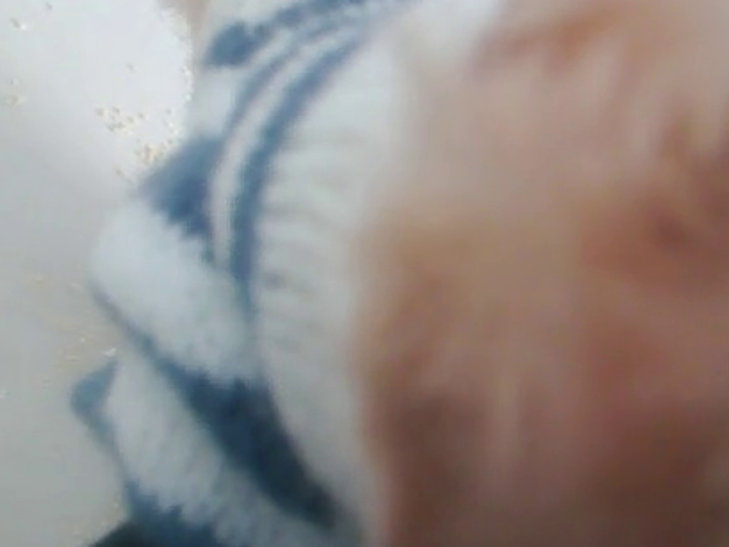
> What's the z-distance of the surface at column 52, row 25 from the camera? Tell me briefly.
Roughly 25.9 cm from the viewpoint.
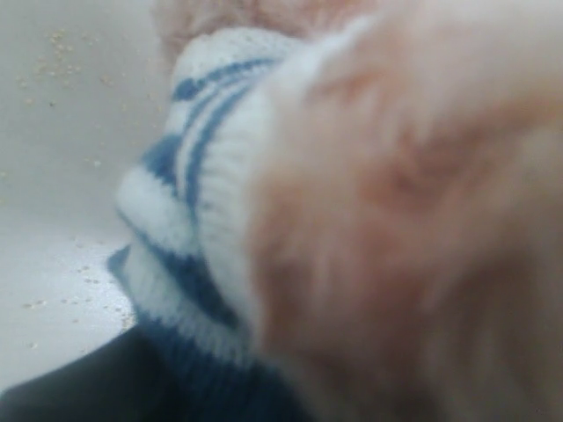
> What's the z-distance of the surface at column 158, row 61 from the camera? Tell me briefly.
Roughly 21.0 cm from the viewpoint.
